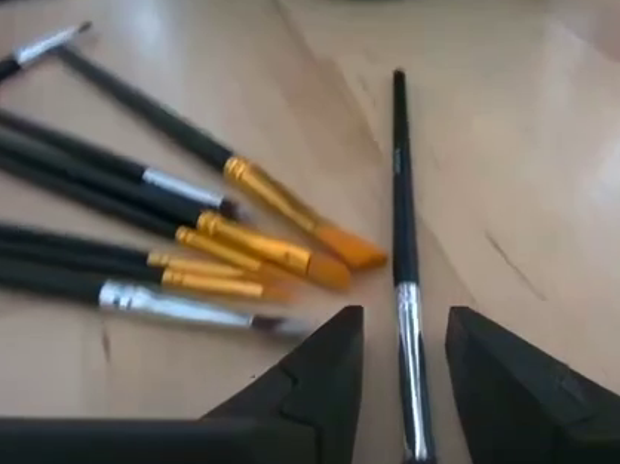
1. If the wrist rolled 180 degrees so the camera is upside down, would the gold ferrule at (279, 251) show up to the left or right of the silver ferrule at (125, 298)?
left
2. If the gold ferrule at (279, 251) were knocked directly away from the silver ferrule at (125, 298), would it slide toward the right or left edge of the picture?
right
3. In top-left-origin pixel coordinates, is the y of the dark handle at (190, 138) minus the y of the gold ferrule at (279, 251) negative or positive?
negative
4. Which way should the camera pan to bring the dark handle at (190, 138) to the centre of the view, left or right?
left
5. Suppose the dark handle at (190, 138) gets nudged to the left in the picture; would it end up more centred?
no
